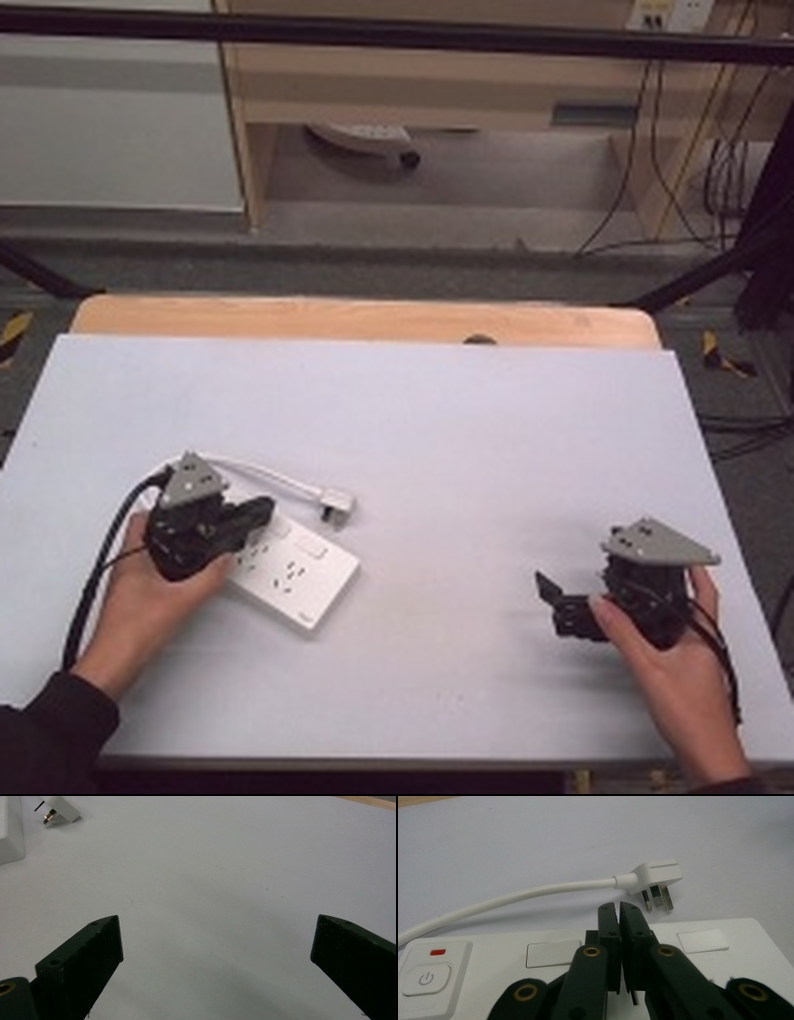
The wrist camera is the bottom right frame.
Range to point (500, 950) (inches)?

4.2 inches

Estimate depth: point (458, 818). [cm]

22.8 centimetres

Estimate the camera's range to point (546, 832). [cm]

22.4 centimetres

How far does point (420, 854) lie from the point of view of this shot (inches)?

7.3 inches

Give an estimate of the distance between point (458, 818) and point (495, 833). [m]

0.056 metres

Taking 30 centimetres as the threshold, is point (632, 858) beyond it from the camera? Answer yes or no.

no

